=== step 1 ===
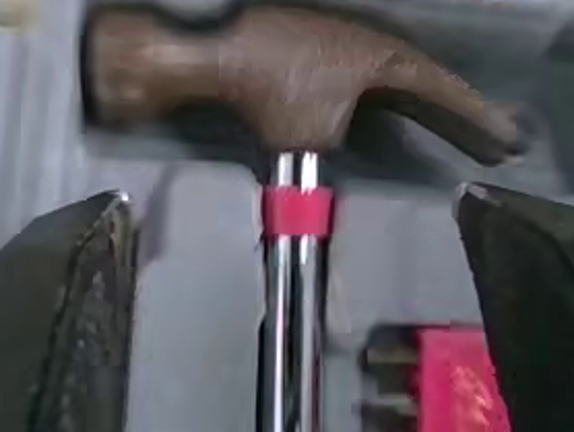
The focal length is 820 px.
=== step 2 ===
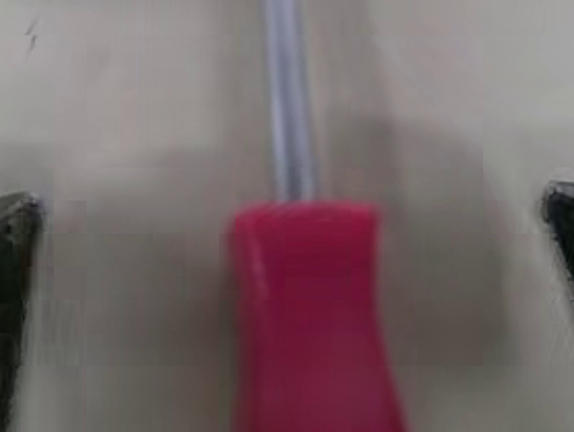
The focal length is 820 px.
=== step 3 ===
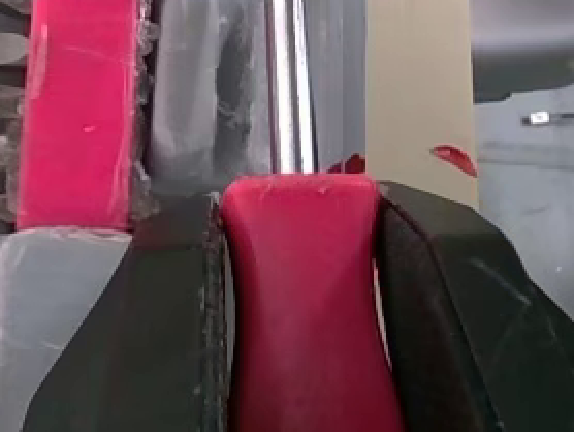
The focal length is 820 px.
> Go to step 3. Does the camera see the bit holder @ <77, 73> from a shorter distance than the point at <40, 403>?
No.
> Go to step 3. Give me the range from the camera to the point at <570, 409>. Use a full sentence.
Seen from the camera, the point at <570, 409> lies at a depth of 0.065m.
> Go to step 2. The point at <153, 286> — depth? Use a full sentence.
The camera sees the point at <153, 286> at a depth of 0.106m.
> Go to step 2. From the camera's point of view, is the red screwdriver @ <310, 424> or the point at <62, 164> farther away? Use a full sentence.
Comparing the red screwdriver @ <310, 424> and the point at <62, 164>, the more distant object is the point at <62, 164>.
